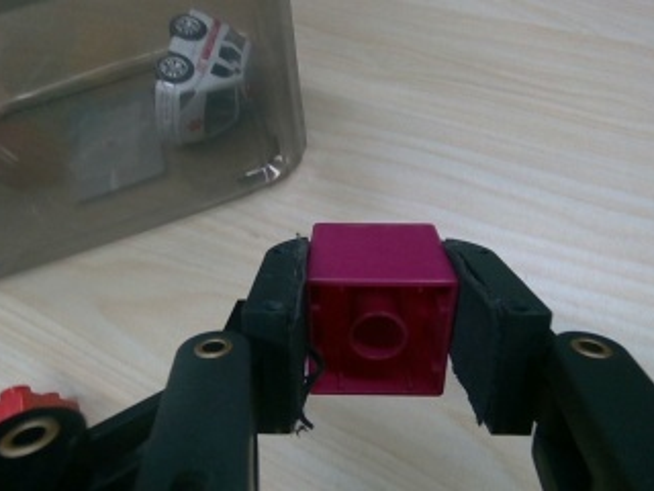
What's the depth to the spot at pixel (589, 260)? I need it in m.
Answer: 0.183 m
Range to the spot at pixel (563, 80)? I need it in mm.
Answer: 230 mm
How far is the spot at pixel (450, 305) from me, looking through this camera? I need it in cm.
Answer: 8.4 cm
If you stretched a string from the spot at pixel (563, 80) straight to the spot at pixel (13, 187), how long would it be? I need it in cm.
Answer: 29.7 cm
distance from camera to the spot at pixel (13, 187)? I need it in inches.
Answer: 9.4 in
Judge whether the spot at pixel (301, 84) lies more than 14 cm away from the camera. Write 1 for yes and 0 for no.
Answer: 1
